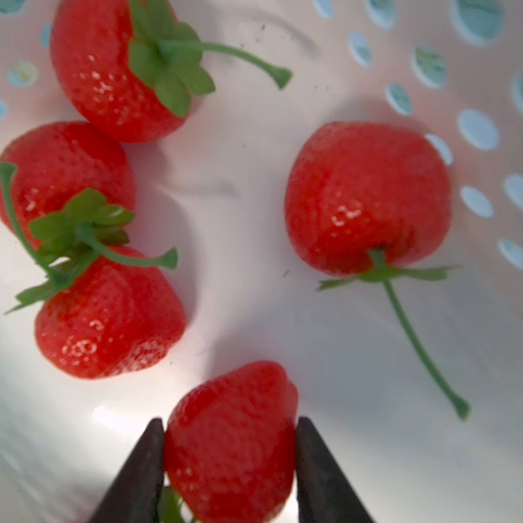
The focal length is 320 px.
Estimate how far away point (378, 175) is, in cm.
7.3
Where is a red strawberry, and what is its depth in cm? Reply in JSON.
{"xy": [64, 157], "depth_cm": 9.0}
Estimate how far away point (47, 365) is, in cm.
12.9
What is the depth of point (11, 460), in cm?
13.5
